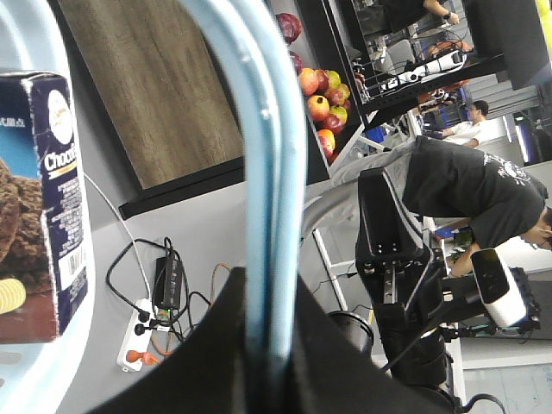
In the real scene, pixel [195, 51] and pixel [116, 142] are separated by 0.45 meters, point to point.
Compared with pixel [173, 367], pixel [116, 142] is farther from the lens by 1.34 meters.
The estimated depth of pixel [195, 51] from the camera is 1.15 meters.
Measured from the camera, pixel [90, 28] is 1.24 meters away.
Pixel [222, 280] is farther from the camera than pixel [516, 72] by 0.66 meters.
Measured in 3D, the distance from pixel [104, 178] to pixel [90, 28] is 0.46 meters.
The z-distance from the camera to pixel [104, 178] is 1.38 meters.
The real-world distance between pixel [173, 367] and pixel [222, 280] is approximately 1.85 meters.
